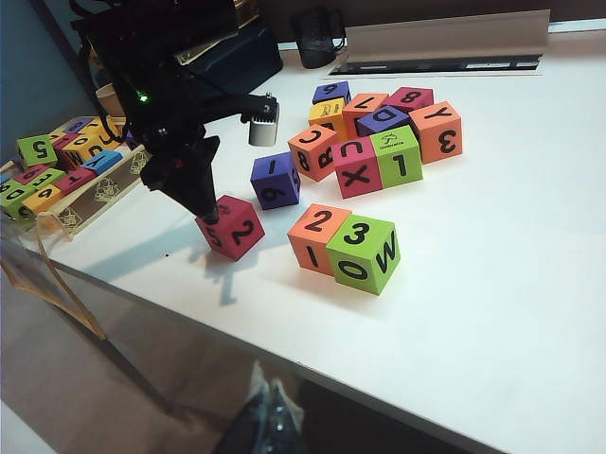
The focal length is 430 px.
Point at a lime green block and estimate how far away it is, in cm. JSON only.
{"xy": [363, 250], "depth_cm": 38.9}
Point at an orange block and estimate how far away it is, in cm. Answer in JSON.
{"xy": [318, 224], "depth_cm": 43.3}
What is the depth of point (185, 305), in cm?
46.9
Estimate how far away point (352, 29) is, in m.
0.860
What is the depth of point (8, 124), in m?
2.585
